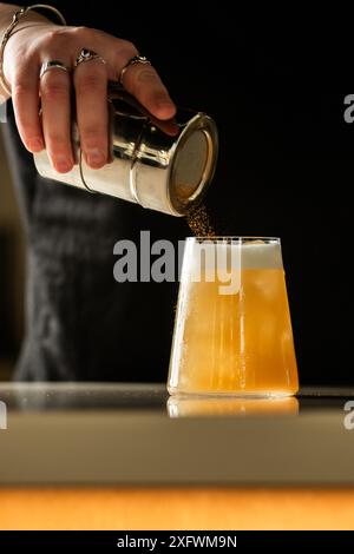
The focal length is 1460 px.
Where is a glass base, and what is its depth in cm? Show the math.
Pixel: (231, 394)
Edge pixels: (169, 393), (295, 394)
Span in the image = sqrt((295 - 169)^2 + (394 - 393)^2) = 126 px
Real span ≈ 8.5 cm
Depth = focal length * real span / span in the image = 1460 * 8.5 / 126 = 98.5 cm
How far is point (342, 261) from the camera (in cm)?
147.7
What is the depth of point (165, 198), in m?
0.935
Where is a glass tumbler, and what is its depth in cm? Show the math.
Pixel: (233, 321)
Edge pixels: (231, 237), (234, 394)
Span in the image = sqrt((234 - 231)^2 + (394 - 237)^2) = 157 px
Real span ≈ 10.8 cm
Depth = focal length * real span / span in the image = 1460 * 10.8 / 157 = 100.4 cm
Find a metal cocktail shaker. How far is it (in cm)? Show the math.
Pixel: (148, 157)
Edge pixels: (34, 159), (216, 157)
Span in the image = sqrt((216 - 34)^2 + (159 - 157)^2) = 182 px
Real span ≈ 11.9 cm
Depth = focal length * real span / span in the image = 1460 * 11.9 / 182 = 95.5 cm
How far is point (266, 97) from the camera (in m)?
1.463
